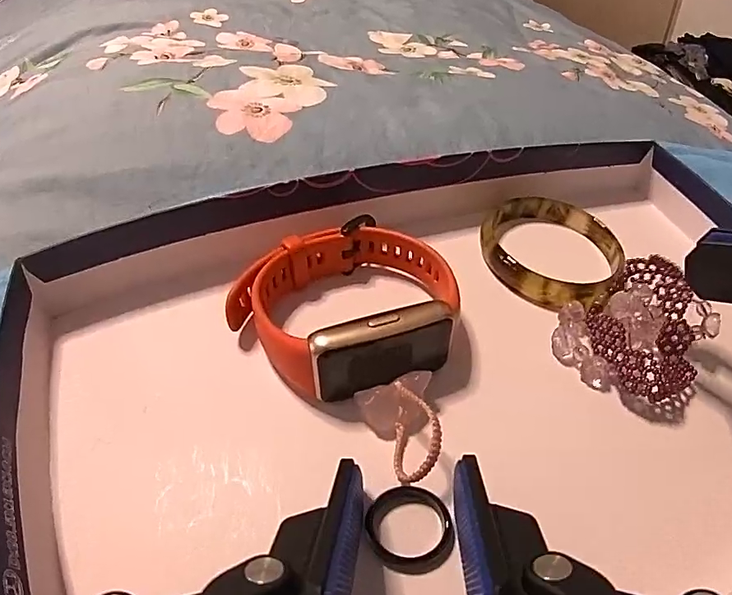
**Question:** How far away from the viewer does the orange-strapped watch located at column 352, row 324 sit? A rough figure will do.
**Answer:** 14cm.

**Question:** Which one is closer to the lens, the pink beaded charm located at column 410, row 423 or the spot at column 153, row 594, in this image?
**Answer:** The spot at column 153, row 594.

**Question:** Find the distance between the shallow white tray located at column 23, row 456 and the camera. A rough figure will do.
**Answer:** 11cm.

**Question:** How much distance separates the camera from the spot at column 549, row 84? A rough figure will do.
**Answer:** 57cm.

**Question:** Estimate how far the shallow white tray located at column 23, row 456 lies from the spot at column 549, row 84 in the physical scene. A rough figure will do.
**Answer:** 65cm.

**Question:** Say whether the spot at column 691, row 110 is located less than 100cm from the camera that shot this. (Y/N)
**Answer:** Y.

